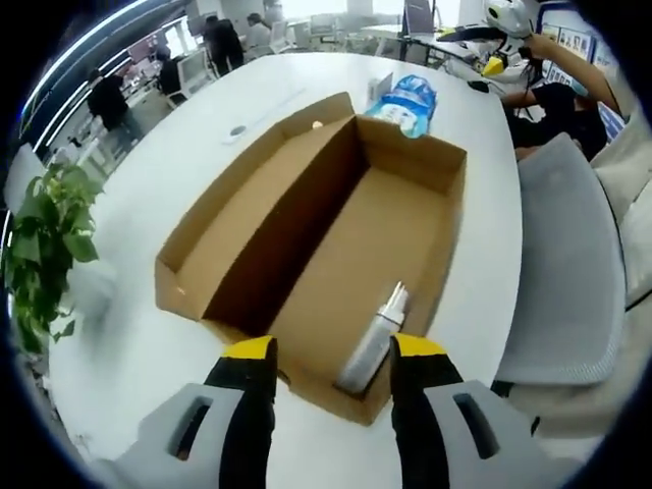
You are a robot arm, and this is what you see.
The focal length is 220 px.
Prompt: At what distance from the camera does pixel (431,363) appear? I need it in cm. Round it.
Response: about 8 centimeters

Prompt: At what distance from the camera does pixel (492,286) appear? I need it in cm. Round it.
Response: about 22 centimeters

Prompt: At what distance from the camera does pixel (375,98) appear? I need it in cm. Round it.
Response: about 39 centimeters

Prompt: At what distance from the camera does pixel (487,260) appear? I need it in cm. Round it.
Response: about 24 centimeters

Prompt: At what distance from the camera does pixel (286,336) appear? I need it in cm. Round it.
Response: about 21 centimeters

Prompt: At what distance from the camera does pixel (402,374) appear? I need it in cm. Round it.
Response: about 7 centimeters

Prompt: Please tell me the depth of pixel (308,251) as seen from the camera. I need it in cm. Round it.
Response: about 26 centimeters

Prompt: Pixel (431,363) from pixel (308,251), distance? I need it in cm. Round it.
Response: about 20 centimeters

